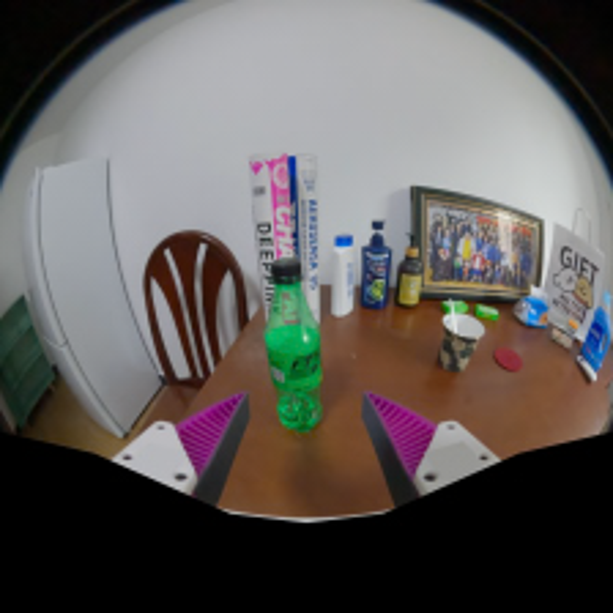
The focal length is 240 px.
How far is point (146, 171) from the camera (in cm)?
70.4
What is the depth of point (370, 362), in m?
0.46
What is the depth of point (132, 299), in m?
1.02
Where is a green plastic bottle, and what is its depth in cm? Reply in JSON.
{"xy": [291, 340], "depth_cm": 24.6}
